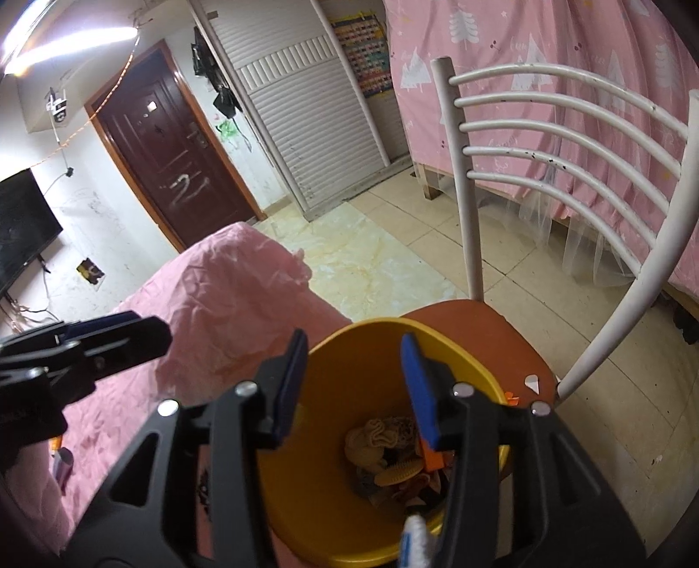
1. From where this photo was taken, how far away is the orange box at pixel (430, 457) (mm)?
Roughly 283 millimeters.
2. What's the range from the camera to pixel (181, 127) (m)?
Roughly 1.671 meters.
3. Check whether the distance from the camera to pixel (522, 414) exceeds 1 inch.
Yes.
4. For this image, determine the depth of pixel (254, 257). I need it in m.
Roughly 0.318 meters.
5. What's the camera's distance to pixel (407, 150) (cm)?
Roughly 199.1 centimeters.
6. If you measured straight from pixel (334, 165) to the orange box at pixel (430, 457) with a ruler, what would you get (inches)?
Roughly 72.7 inches.
